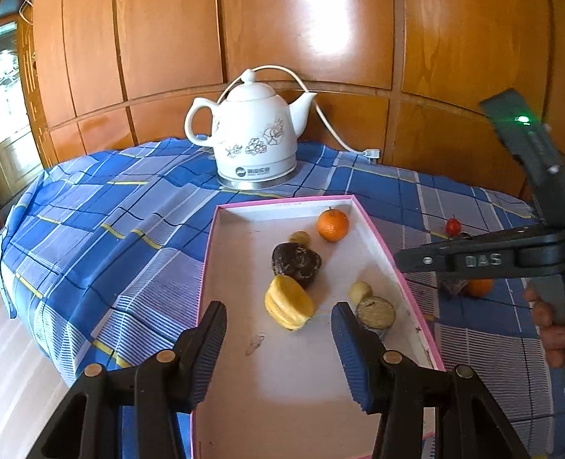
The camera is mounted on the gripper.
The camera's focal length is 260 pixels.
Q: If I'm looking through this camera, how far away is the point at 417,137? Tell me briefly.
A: Roughly 18.5 inches.
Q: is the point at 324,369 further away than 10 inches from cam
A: no
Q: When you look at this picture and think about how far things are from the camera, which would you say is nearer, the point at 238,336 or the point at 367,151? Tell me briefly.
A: Going with the point at 238,336.
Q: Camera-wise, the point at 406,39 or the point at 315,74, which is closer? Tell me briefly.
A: The closer one is the point at 406,39.
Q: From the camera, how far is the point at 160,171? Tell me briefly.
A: Somewhere near 20.3 inches.
